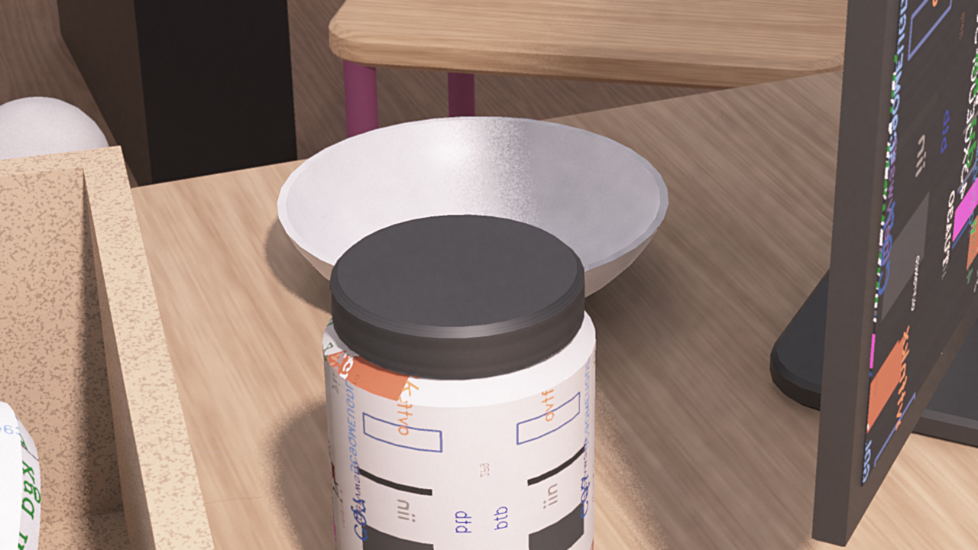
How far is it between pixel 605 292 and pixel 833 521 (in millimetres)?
303

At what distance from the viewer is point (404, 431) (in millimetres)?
526

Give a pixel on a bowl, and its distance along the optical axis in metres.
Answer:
[481, 179], 0.824 metres

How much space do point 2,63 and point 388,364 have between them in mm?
2501

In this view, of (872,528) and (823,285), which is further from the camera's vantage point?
(823,285)

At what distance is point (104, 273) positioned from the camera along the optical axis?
538mm

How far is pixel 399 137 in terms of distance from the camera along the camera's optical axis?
2.695ft

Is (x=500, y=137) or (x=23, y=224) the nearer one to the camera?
(x=23, y=224)

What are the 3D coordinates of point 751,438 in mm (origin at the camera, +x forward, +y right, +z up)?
(685, 85, -53)

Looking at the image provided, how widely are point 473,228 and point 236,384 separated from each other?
0.186m

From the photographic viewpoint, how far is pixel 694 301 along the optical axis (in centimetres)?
76.7

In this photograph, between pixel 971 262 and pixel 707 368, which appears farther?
pixel 707 368

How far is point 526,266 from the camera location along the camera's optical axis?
1.776 ft

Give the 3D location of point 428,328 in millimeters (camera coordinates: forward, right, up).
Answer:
(515, -15, -13)

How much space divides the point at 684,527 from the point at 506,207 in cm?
21.1

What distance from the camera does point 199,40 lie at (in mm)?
2394

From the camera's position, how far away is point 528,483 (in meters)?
0.536

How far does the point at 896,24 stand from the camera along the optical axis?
427 mm
